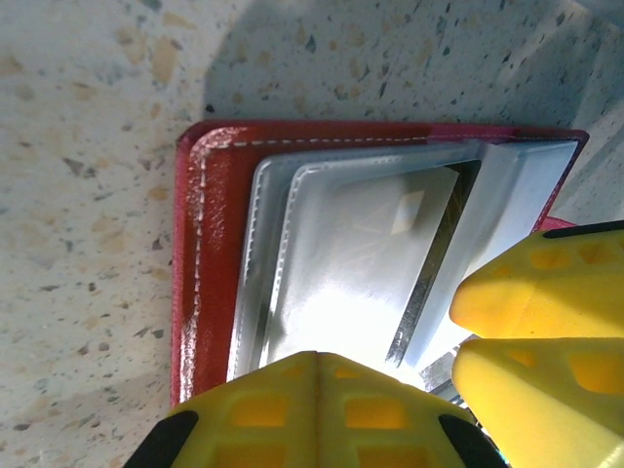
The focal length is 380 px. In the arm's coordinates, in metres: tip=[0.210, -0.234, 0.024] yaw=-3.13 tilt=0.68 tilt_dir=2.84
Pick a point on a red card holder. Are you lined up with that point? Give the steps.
Red card holder: pixel (219, 155)
Spot straight below the gripper: (297, 350)
Error right in the picture ≈ -0.010 m
Error up in the picture ≈ 0.058 m
Picture right, in the arm's axes = (cos(yaw), sin(yaw)) = (cos(-3.13), sin(-3.13)) = (-1.000, -0.012)
Picture up, in the arm's axes = (-sin(yaw), cos(yaw)) = (0.012, -1.000)
Move = error right * picture right + error up * picture up = -0.010 * (-1.000, -0.012) + 0.058 * (0.012, -1.000) = (0.011, -0.058) m
Target = tip + move = (0.210, -0.234) + (0.011, -0.058) = (0.221, -0.292) m
Distance to move = sqrt(0.011^2 + (-0.058)^2) = 0.059 m
Lined up (within 0.02 m)? 0.059 >= 0.02, so no
